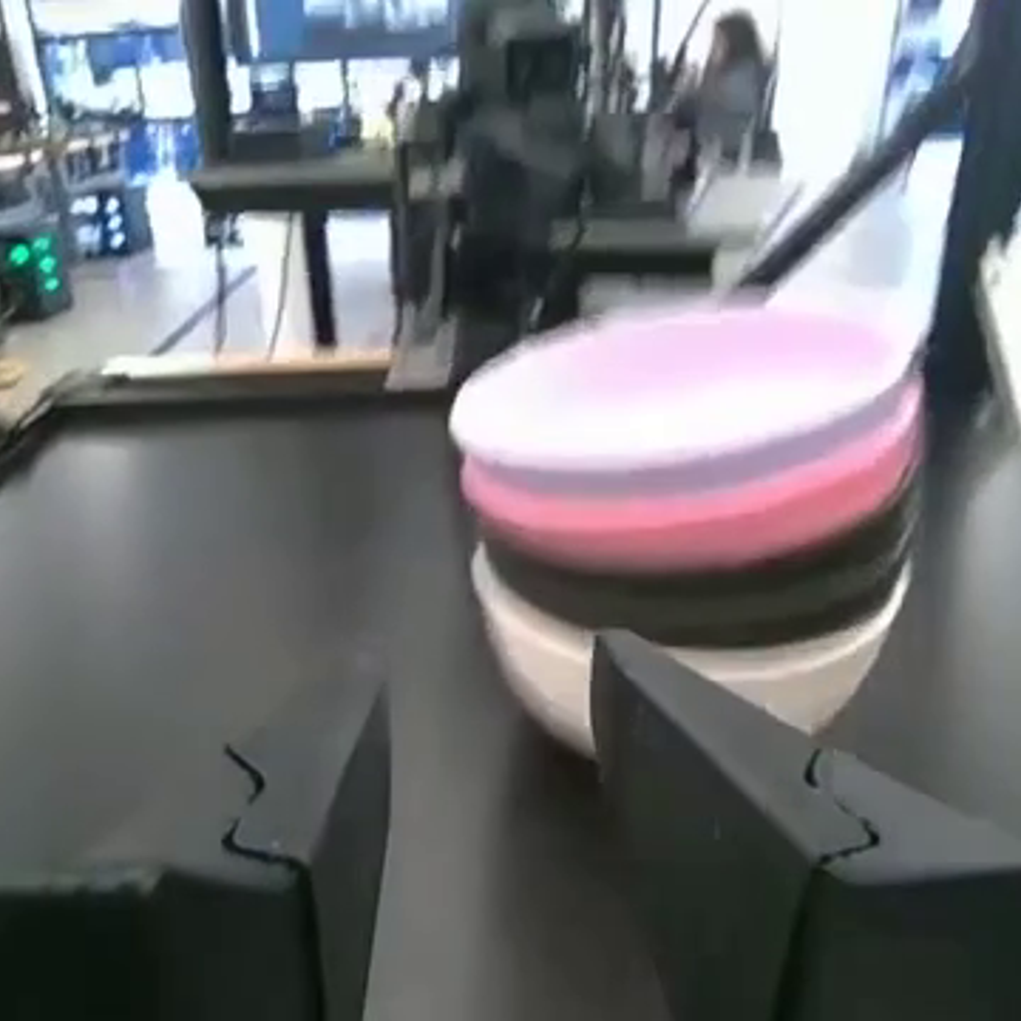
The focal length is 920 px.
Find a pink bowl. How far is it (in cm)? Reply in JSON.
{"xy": [764, 520], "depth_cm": 24.4}
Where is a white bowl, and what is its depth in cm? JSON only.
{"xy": [795, 679], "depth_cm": 26.0}
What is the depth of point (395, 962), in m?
0.28
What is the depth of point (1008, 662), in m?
0.39
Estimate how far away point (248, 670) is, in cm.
42.9
